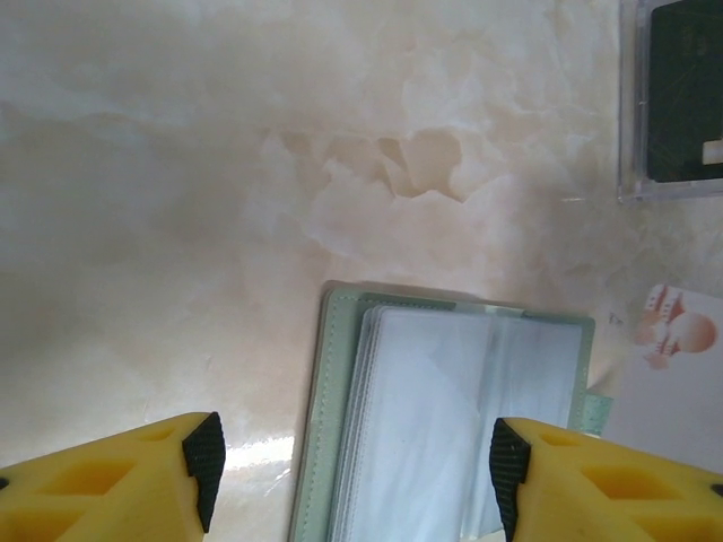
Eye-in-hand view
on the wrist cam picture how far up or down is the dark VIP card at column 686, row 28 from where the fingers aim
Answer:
3.4 in up
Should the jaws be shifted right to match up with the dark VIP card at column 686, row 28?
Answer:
yes
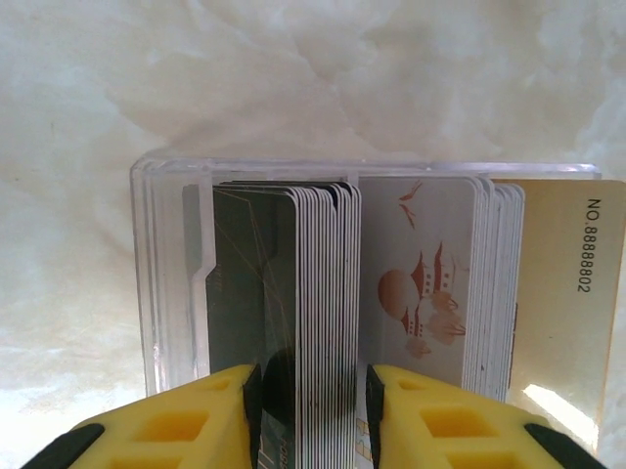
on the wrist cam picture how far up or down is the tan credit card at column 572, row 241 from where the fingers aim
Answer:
1.1 in up
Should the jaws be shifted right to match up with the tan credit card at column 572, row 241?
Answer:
yes
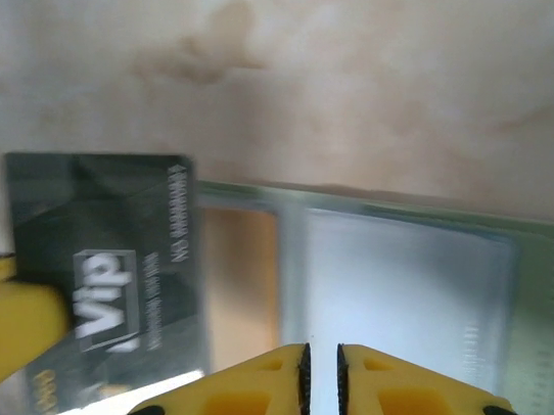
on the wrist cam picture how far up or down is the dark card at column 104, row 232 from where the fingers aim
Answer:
0.7 in up
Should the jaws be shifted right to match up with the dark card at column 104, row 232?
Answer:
no
